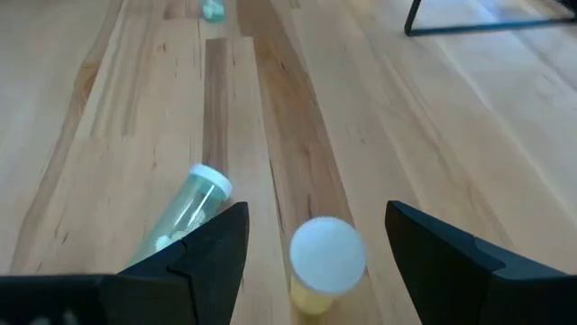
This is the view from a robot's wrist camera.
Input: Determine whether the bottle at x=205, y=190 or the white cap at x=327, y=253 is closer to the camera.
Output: The white cap.
